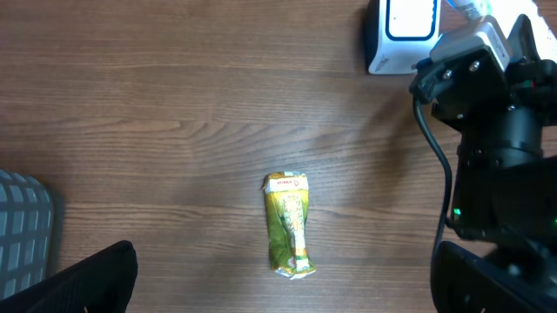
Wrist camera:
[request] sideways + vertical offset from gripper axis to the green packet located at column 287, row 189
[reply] Right: 0.4 inches, then down: 5.1 inches.
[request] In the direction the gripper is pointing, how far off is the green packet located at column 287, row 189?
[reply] ~9.6 inches.
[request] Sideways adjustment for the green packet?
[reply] Right: 0.4 inches.
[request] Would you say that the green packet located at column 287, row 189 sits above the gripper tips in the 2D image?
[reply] Yes.
